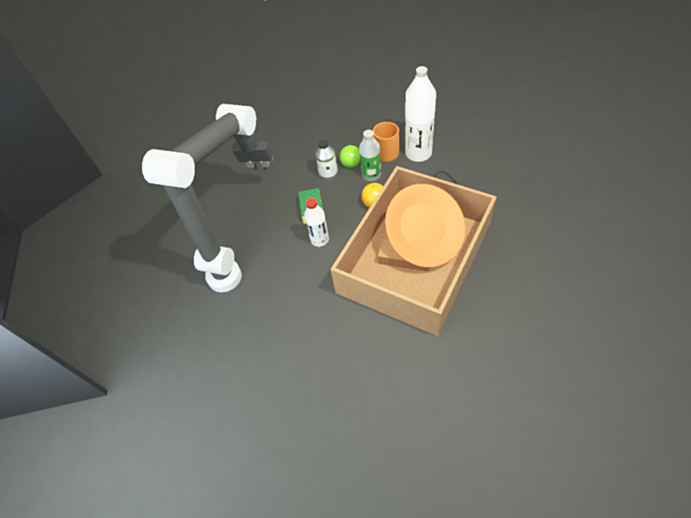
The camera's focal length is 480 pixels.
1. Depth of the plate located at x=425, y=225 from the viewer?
4 ft
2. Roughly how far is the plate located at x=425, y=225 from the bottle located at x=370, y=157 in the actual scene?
1 ft
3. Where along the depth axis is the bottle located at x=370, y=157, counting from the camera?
5 ft
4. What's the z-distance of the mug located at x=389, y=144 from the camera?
5 ft
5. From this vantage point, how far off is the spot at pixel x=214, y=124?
4 ft
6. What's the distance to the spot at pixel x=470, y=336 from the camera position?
4 ft
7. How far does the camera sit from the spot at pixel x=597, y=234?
4 ft
